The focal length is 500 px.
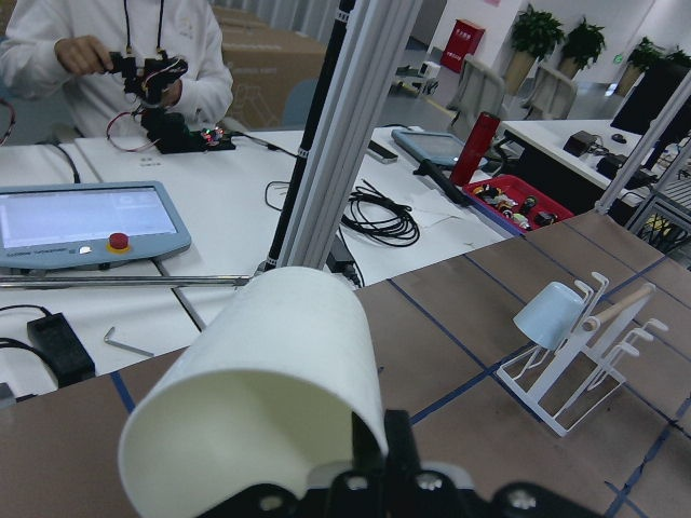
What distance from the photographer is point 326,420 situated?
0.19 metres

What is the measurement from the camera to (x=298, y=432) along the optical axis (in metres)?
0.19

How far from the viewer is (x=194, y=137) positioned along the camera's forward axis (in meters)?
1.23

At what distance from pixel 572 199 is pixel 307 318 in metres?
2.25

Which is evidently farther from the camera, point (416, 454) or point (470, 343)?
point (470, 343)

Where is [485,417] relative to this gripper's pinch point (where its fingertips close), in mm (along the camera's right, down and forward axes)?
(183, 165, 554)

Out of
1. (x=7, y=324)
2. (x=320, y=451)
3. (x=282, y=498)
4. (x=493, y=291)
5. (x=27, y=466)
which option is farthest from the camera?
(x=493, y=291)

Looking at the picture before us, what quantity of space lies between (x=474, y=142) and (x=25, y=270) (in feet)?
3.88

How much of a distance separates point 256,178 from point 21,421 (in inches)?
31.04

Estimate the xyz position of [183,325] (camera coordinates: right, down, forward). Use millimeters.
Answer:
(-252, 98, 766)

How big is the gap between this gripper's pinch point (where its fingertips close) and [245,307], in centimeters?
6.4

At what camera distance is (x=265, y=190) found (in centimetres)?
116.8

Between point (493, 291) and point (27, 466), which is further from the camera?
point (493, 291)

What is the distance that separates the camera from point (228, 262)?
0.92 meters

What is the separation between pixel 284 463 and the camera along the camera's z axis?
183mm

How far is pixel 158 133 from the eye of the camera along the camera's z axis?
1164mm

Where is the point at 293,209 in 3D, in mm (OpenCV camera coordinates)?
(-68, -63, 618)

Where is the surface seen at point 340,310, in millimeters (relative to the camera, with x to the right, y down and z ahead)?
(-3, 18, 181)

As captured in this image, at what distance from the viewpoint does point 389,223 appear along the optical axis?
1208mm

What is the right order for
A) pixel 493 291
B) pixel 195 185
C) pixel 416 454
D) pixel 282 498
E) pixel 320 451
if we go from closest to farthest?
pixel 282 498 → pixel 416 454 → pixel 320 451 → pixel 493 291 → pixel 195 185

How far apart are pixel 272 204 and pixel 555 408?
704 mm

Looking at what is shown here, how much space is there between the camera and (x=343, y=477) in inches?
4.55

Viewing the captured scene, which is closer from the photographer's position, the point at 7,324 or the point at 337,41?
the point at 337,41

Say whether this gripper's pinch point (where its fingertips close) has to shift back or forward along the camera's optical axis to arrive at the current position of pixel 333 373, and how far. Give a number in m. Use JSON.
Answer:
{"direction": "back", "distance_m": 0.025}

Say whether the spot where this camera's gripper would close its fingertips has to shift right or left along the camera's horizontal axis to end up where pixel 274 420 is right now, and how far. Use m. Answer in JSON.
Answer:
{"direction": "left", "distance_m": 0.041}

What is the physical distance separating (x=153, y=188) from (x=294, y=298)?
35.16 inches

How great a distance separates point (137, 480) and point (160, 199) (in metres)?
0.88
